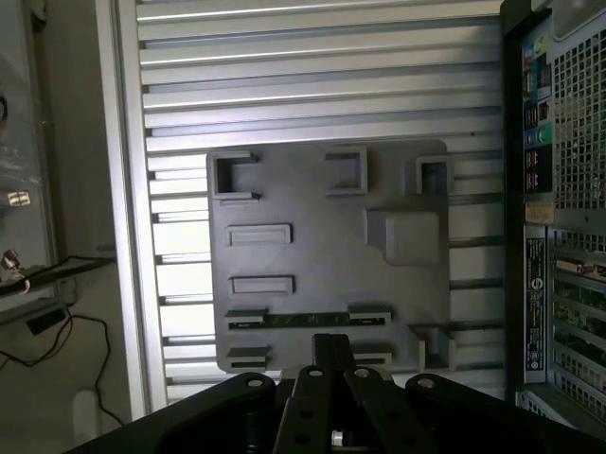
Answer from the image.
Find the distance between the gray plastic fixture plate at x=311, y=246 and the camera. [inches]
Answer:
Approx. 13 inches.
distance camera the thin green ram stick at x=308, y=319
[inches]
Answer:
Approx. 13 inches.
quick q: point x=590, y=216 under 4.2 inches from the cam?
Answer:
No.
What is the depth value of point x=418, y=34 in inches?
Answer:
Approx. 13 inches.
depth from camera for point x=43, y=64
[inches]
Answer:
Approx. 47 inches.
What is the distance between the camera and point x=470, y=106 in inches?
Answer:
Approx. 13 inches.
